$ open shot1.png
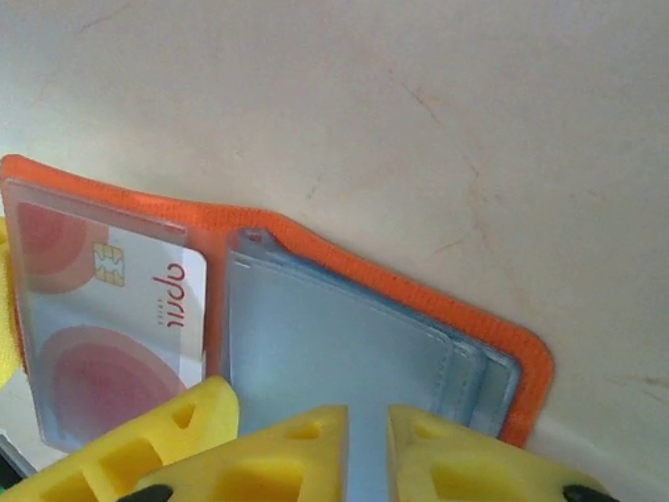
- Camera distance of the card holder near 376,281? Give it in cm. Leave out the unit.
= 11.1
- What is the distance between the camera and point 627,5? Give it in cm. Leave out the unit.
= 7.0
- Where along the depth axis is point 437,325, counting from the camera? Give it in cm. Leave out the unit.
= 10.3
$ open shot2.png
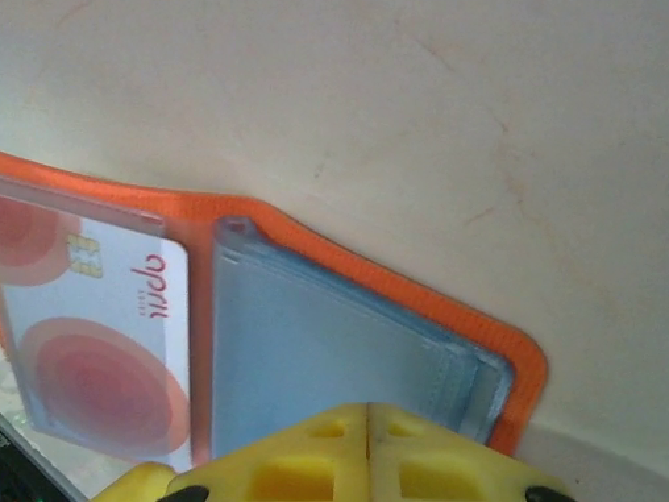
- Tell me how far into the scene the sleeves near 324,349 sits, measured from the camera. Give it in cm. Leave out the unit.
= 11.5
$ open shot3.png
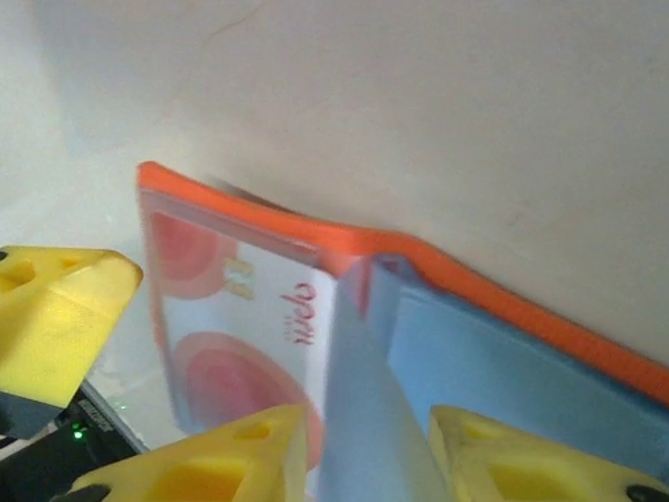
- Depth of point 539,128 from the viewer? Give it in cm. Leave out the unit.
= 8.2
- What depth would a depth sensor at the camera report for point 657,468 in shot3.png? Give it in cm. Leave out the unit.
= 8.2
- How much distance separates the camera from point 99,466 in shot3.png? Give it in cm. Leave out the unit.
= 36.7
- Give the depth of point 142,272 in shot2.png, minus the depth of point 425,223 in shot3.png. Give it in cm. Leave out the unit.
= 2.2
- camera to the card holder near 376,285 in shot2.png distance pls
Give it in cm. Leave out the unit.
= 10.5
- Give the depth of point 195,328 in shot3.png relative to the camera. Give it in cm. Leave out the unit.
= 14.8
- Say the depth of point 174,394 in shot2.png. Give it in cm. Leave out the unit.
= 14.6
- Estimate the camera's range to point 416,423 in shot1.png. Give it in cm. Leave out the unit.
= 8.2
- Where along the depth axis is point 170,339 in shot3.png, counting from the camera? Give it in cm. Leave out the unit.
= 15.8
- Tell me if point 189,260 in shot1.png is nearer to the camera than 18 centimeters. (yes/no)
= yes
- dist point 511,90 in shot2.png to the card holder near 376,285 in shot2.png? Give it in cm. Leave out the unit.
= 4.6
